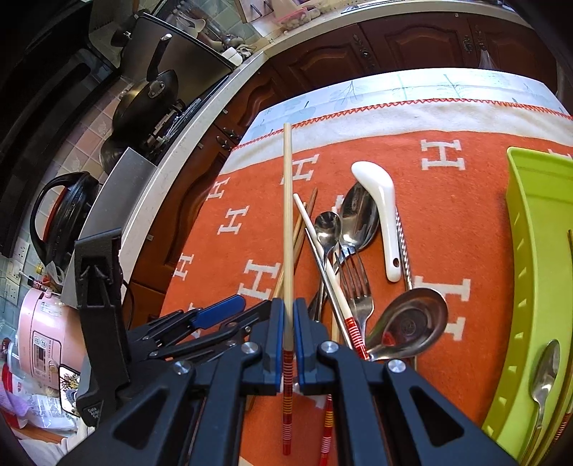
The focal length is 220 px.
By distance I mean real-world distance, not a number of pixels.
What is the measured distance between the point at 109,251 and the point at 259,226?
0.622 ft

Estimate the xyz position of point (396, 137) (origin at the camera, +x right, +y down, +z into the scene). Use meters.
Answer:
(0.124, -0.124, 0.205)

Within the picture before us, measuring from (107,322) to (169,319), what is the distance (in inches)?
4.69

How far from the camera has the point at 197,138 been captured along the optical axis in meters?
0.42

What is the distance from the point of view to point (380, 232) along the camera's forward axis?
173mm

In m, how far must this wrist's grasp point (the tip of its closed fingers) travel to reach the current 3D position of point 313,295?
0.06

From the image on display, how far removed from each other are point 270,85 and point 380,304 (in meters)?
0.77

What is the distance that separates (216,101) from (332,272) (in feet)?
1.69

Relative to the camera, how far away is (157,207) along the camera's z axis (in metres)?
0.36

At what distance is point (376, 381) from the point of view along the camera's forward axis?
0.06 meters

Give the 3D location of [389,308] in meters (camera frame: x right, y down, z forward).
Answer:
(0.068, 0.041, 0.132)

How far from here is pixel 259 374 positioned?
69 mm

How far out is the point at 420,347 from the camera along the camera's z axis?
0.11 metres

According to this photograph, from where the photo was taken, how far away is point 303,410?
142 mm

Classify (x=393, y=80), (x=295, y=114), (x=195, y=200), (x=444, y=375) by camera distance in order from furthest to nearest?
(x=195, y=200)
(x=295, y=114)
(x=393, y=80)
(x=444, y=375)

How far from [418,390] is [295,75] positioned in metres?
0.89

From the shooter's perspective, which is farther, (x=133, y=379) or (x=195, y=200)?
(x=195, y=200)

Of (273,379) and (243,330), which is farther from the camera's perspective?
(243,330)

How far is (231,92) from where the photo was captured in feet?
1.55

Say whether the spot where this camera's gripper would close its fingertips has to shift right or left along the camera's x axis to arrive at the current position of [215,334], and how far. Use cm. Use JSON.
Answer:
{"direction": "left", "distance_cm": 5.1}

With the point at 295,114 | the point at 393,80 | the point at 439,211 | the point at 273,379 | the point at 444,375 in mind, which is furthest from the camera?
the point at 295,114

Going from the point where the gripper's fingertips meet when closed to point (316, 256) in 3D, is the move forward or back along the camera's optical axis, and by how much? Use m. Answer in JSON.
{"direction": "forward", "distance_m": 0.055}

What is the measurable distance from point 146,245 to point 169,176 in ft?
0.47

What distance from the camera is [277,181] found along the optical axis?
28.5 cm

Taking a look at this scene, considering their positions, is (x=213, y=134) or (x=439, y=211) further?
(x=213, y=134)

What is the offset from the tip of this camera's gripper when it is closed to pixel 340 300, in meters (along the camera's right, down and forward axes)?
(0.039, 0.004, 0.030)

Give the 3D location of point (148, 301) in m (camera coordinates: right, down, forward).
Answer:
(-0.283, 0.111, 0.371)
